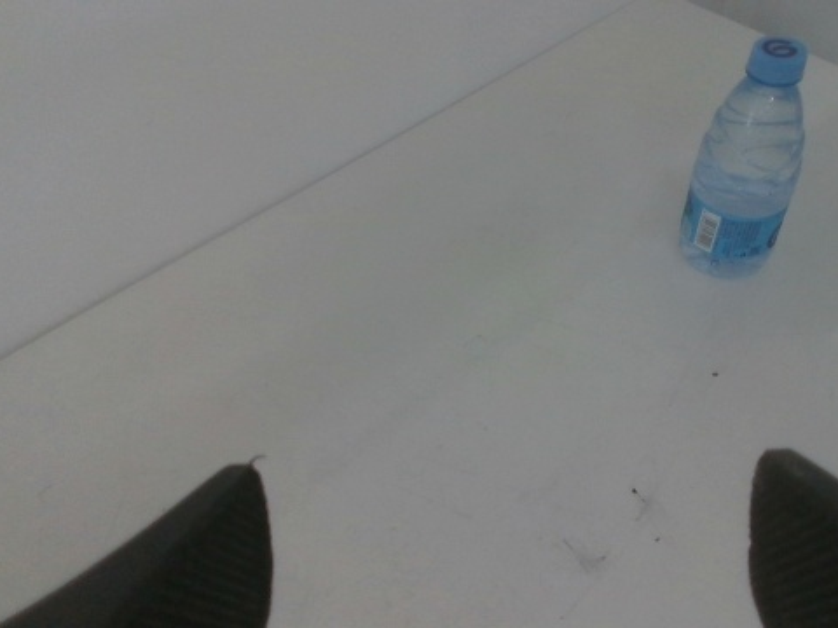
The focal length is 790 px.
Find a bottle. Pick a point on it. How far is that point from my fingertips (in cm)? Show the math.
Where the fingertips would meet: pixel (515, 507), depth ≈ 11.9 cm
Bottle: pixel (742, 161), depth ≈ 49.1 cm
Forward = object depth − fingertip depth = 49.1 − 11.9 = 37.2 cm
Right of the fingertips ≈ 15.3 cm
Down from the fingertips ≈ -12.6 cm
Distance = √(forward² + right² + down²) = √(37.2² + 15.3² + (-12.6)²) = 42.2 cm
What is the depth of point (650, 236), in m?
0.602
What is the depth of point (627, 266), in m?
0.582
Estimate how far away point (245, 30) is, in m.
0.534
